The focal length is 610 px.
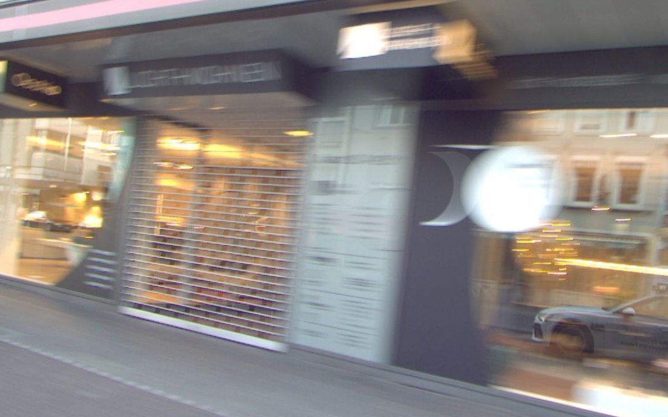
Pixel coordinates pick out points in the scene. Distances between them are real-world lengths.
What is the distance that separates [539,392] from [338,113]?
3.92 metres

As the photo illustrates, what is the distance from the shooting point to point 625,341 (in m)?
8.79

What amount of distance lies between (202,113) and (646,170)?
20.9ft

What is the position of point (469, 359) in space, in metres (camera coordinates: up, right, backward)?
(-1.50, 1.41, -6.13)

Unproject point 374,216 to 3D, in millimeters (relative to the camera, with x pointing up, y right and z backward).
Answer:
(-94, 476, -6984)

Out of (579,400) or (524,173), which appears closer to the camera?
(524,173)

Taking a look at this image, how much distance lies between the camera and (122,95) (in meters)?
8.89

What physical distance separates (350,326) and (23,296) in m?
6.23

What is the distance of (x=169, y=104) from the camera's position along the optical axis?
875 centimetres

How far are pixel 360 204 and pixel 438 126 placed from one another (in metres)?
1.24

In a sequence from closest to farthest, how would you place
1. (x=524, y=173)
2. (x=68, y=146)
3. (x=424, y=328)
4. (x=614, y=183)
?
(x=524, y=173) < (x=424, y=328) < (x=614, y=183) < (x=68, y=146)

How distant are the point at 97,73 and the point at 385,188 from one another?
17.1 ft

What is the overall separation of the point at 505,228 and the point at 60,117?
8.07m

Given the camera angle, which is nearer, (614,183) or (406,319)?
(406,319)

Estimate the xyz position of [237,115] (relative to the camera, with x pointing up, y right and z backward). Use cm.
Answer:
(119, -127, -846)

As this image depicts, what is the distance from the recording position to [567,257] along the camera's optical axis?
33.1ft

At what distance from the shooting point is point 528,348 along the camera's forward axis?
10.1 meters

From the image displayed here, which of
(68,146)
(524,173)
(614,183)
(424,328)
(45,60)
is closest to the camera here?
(524,173)

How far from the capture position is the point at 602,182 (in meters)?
10.3

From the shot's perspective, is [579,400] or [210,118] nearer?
[579,400]

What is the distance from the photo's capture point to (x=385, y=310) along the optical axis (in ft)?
22.2

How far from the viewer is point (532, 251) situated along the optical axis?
11.9 metres

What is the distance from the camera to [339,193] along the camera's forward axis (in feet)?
23.9
